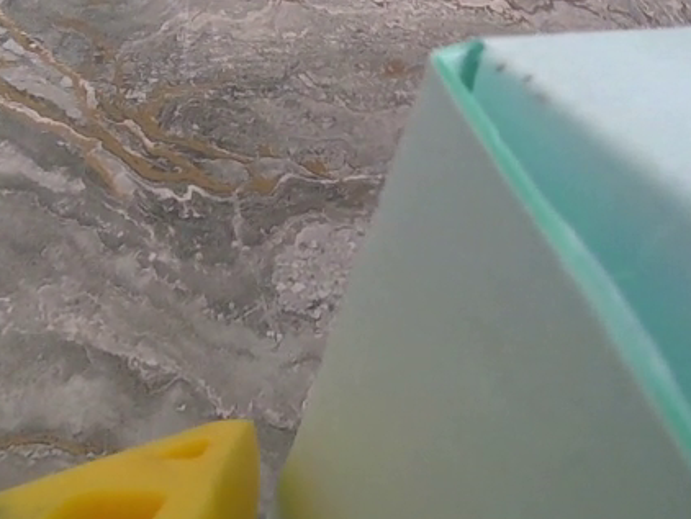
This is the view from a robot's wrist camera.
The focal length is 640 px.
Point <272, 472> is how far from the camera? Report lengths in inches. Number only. 4.9
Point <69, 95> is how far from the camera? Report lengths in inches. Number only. 5.9
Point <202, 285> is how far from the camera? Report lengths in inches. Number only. 5.4
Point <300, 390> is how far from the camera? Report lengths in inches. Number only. 5.2
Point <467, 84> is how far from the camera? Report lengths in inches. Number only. 2.4
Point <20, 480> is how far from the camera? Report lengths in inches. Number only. 4.4
